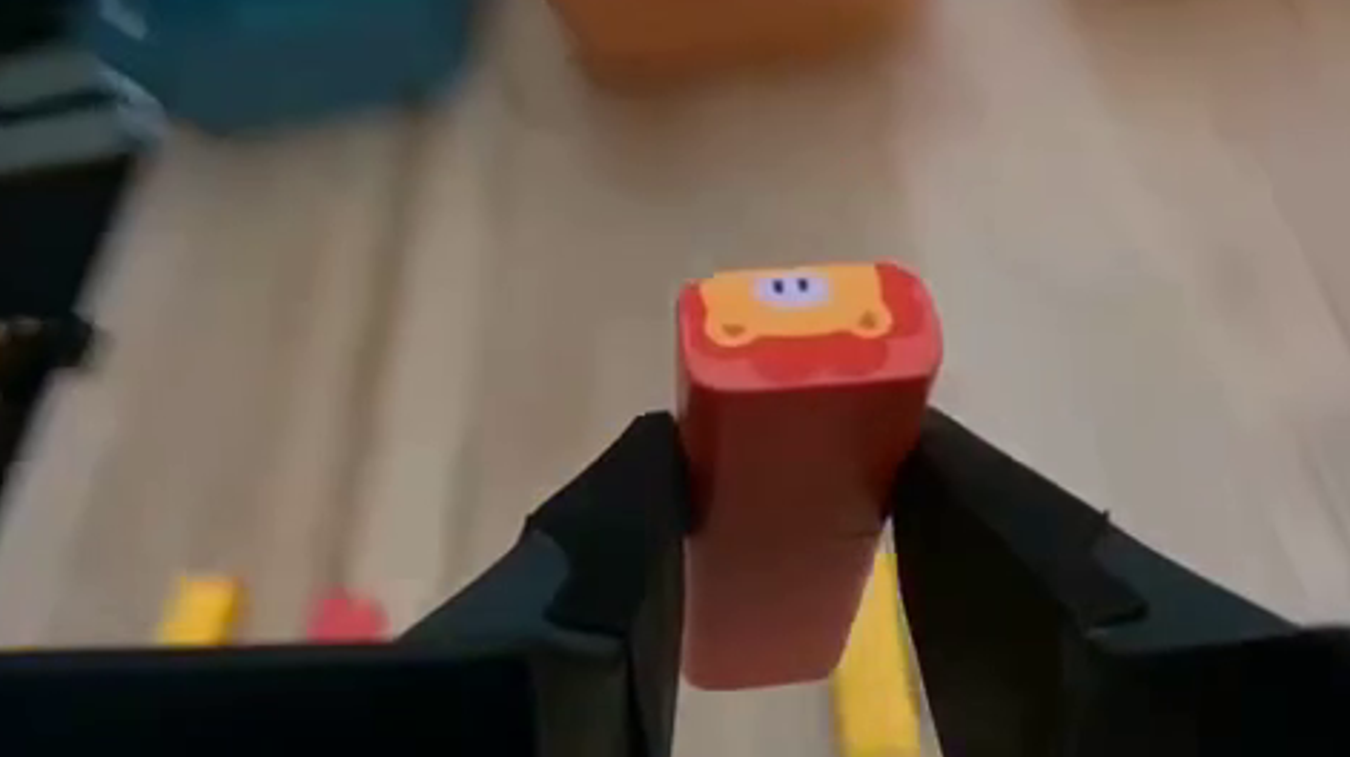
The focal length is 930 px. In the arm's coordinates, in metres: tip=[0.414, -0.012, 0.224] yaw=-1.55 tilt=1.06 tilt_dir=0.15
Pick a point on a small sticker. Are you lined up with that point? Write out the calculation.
Small sticker: at (798, 311)
Where the gripper would land if it went straight down: (785, 453)
Gap right in the picture ≈ 0.005 m
Gap up in the picture ≈ 0.001 m
Picture right, in the arm's axes = (cos(yaw), sin(yaw)) = (cos(-1.55), sin(-1.55)) = (0.021, -1.000)
Picture up, in the arm's axes = (-sin(yaw), cos(yaw)) = (1.000, 0.021)
Move = gap right × picture right + gap up × picture up = 0.005 × (0.021, -1.000) + 0.001 × (1.000, 0.021) = (0.001, -0.005) m
Target = tip + move = (0.414, -0.012) + (0.001, -0.005) = (0.415, -0.017) m
Length of the move = √(0.001² + (-0.005)²) = 0.005 m
Lined up (within 0.02 m)? 0.005 < 0.02, so yes
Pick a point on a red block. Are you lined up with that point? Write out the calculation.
Red block: at (809, 463)
Where the gripper would land if it went straight down: (785, 453)
Gap right in the picture ≈ 0.004 m
Gap up in the picture ≈ -0.009 m
Picture right, in the arm's axes = (cos(yaw), sin(yaw)) = (cos(-1.55), sin(-1.55)) = (0.021, -1.000)
Picture up, in the arm's axes = (-sin(yaw), cos(yaw)) = (1.000, 0.021)
Move = gap right × picture right + gap up × picture up = 0.004 × (0.021, -1.000) + (-0.009) × (1.000, 0.021) = (-0.009, -0.004) m
Target = tip + move = (0.414, -0.012) + (-0.009, -0.004) = (0.405, -0.016) m
Length of the move = √((-0.009)² + (-0.004)²) = 0.010 m
Lined up (within 0.02 m)? 0.010 < 0.02, so yes
